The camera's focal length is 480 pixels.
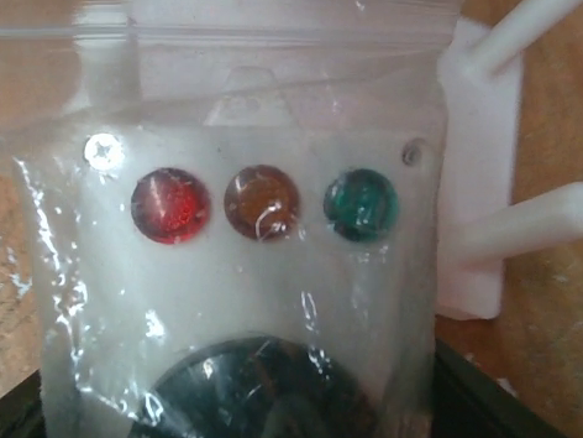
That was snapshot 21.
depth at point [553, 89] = 0.225 m.
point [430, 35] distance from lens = 0.198 m.
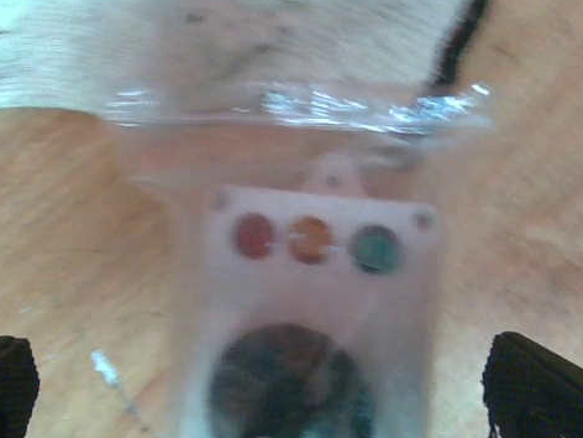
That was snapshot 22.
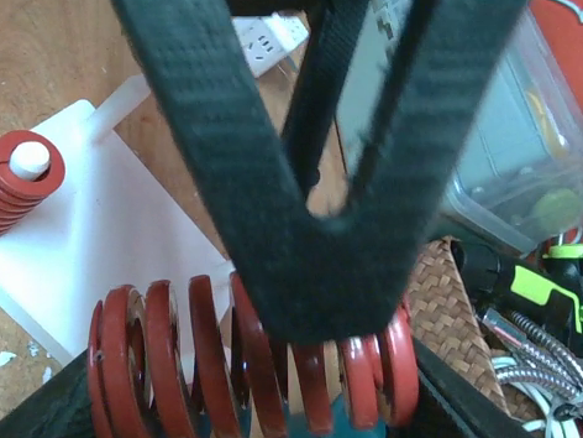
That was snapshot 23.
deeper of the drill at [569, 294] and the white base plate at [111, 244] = The drill.
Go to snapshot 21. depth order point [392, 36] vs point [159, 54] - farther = Point [392, 36].
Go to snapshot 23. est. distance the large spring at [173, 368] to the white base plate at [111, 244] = 0.208 m.
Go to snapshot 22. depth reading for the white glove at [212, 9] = 0.148 m.
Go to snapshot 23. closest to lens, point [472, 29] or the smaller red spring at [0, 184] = Point [472, 29].
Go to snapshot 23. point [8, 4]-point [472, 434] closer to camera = Point [472, 434].
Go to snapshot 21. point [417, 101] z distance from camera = 0.184 m.
